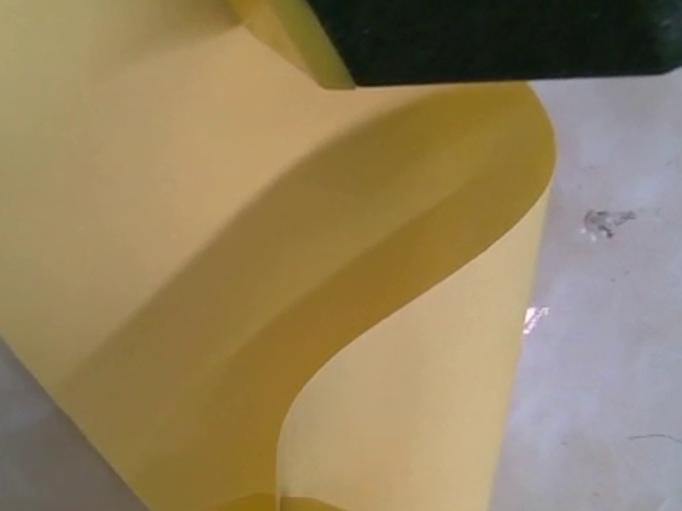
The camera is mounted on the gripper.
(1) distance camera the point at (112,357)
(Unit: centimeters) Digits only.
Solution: 9.9
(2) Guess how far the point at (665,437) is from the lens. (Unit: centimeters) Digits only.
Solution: 15.1
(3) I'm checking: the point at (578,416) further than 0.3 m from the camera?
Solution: no
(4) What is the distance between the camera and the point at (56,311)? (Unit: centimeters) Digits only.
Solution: 9.6
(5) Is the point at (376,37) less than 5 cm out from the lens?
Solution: no
